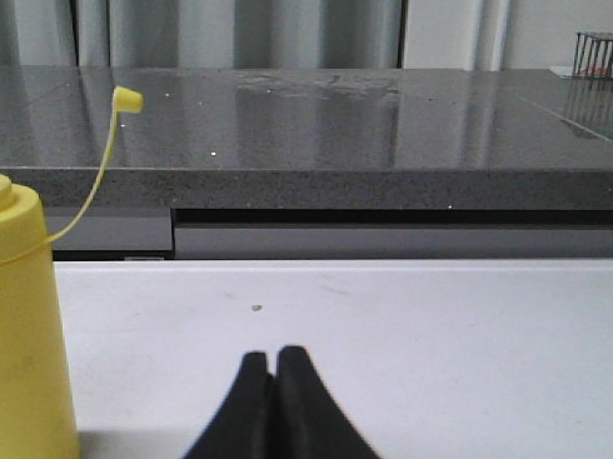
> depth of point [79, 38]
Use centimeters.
109.8 centimeters from the camera.
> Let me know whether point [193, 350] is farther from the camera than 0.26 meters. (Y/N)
Y
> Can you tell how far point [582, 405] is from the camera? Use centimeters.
Its depth is about 41.8 centimeters.
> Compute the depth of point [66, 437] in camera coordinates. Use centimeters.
Approximately 33.0 centimeters.
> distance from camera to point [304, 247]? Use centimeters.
About 60.7 centimeters.
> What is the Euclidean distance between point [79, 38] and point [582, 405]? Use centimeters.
My estimate is 101.1 centimeters.
